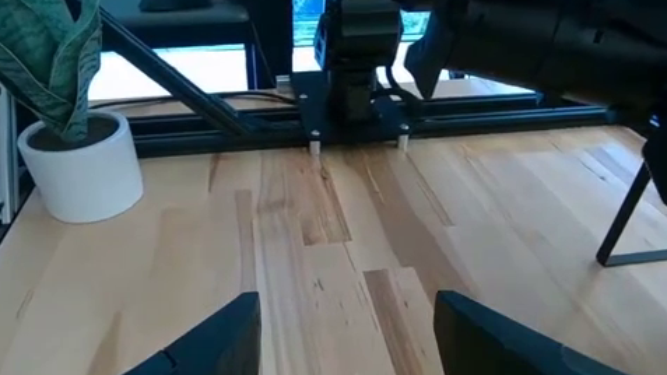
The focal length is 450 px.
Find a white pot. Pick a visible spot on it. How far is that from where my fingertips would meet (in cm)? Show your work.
Where the fingertips would meet: at (356, 308), depth ≈ 10.9 cm
White pot: at (87, 179), depth ≈ 41.1 cm
Ahead = object depth − fingertip depth = 41.1 − 10.9 = 30.2 cm
Right of the fingertips ≈ -21.6 cm
Down from the fingertips ≈ -6.6 cm
Total distance = √(ahead² + right² + down²) = √(30.2² + (-21.6)² + (-6.6)²) = 37.7 cm
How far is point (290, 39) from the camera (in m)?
0.84
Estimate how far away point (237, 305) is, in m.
0.10
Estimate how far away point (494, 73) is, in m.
0.26
